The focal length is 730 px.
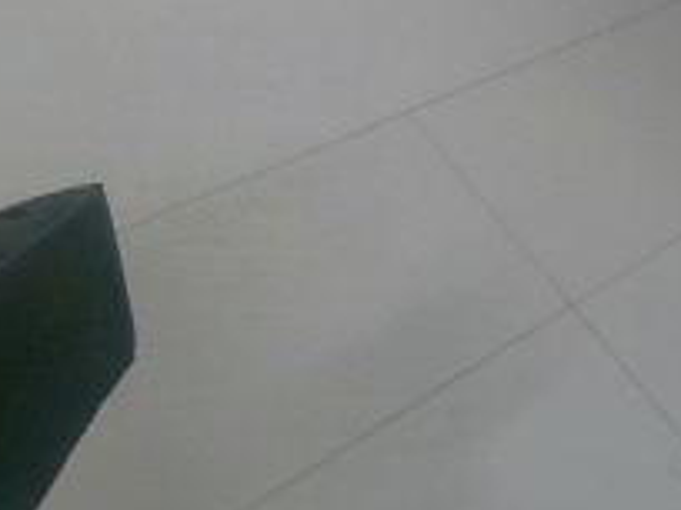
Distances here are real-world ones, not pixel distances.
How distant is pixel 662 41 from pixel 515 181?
109 millimetres

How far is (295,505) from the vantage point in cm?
18.5

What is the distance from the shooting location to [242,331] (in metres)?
0.210

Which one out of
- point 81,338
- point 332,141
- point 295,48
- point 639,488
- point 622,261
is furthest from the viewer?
point 295,48

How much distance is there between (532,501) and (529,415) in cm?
2.5

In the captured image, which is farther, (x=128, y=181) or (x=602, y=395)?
(x=128, y=181)

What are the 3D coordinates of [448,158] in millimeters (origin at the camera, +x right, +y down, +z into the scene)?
(38, -34, 249)

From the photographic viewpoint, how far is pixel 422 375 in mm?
206

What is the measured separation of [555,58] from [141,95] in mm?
156

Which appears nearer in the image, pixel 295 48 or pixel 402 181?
pixel 402 181

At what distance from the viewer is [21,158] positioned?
0.239 metres

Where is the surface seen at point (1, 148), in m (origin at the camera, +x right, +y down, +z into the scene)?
(-0.104, -0.033, 0.241)

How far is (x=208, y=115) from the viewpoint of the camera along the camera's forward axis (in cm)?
25.4

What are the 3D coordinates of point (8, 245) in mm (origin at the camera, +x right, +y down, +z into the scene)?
(-32, -1, 74)

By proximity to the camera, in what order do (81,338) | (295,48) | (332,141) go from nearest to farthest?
(81,338), (332,141), (295,48)

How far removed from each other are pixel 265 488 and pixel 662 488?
10.9cm

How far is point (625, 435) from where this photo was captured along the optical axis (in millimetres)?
199

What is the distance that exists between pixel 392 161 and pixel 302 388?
87 mm

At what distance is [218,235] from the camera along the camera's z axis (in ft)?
0.747

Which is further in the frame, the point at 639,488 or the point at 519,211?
the point at 519,211

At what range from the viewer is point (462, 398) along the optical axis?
20.2cm

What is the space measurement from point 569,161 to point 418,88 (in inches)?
2.42

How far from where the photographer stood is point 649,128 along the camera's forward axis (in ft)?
0.864
